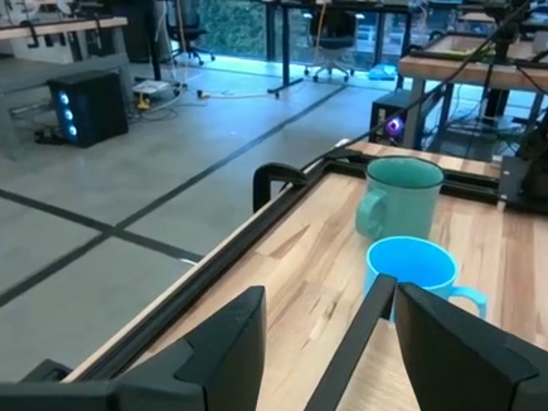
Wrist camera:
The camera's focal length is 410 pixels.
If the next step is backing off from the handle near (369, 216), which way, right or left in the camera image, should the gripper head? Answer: left
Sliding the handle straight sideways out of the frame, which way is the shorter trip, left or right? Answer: right
